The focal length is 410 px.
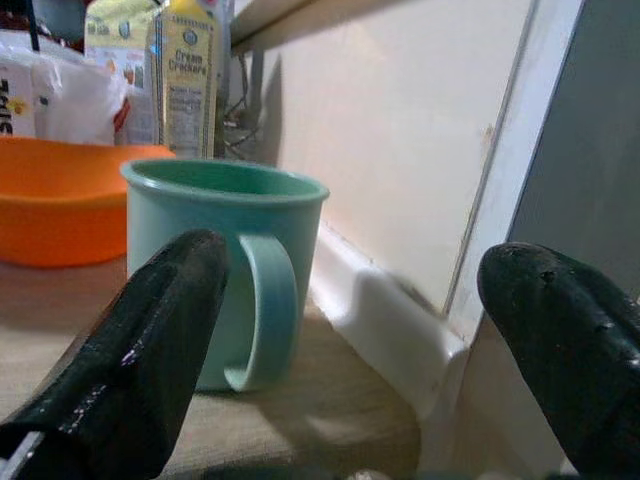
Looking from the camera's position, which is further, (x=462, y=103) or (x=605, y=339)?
(x=462, y=103)

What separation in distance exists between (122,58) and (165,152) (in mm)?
131

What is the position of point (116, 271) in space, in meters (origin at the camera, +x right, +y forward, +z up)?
(-0.117, 0.229, -0.020)

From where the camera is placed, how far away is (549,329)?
77 mm

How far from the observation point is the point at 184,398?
0.247 ft

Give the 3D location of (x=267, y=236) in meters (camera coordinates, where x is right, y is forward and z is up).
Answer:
(-0.017, 0.125, 0.000)

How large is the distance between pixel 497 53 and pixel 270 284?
0.111 m

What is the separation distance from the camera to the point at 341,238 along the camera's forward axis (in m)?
0.244

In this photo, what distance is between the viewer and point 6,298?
18.7 centimetres

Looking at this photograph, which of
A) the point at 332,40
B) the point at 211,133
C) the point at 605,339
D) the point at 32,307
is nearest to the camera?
the point at 605,339

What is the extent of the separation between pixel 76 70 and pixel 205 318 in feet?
1.091

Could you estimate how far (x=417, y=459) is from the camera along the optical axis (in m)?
0.147

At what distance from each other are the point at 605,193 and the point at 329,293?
0.135 meters

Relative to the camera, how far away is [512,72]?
133 millimetres

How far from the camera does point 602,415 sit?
65mm

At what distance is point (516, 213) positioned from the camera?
0.132m

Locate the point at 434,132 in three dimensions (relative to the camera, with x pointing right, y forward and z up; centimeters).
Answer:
(4.7, 16.9, 4.4)

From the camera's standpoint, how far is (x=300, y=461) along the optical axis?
5.02 inches

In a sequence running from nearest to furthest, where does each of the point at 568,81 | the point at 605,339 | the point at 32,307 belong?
the point at 605,339, the point at 568,81, the point at 32,307

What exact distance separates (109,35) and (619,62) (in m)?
0.413

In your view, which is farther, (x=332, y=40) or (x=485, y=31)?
(x=332, y=40)

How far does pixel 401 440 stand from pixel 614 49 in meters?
0.141
